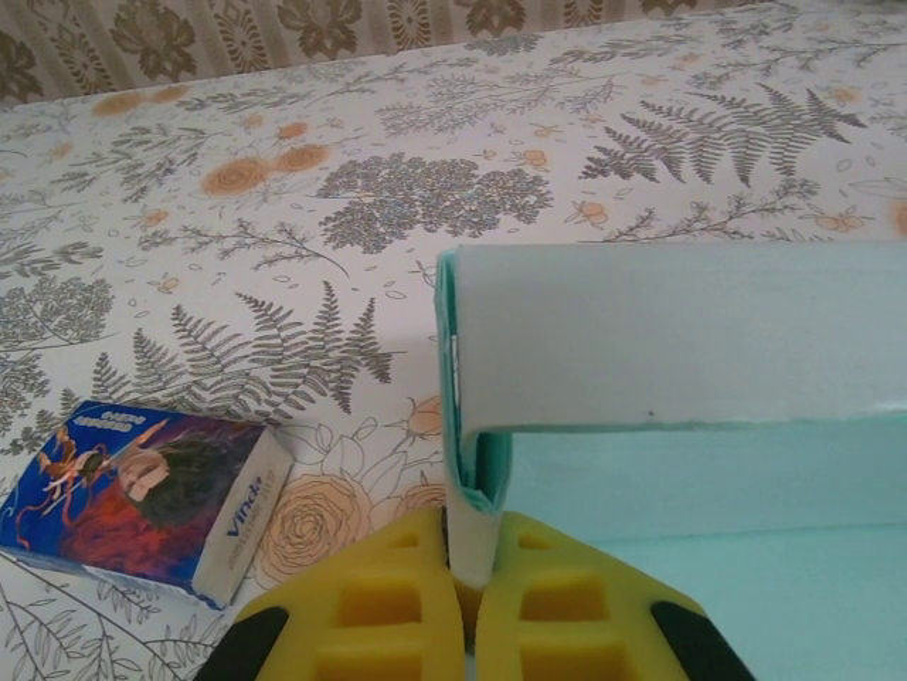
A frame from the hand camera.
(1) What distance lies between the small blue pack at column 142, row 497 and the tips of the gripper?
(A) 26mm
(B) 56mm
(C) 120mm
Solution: C
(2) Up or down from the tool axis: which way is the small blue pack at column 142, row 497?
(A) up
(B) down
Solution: B
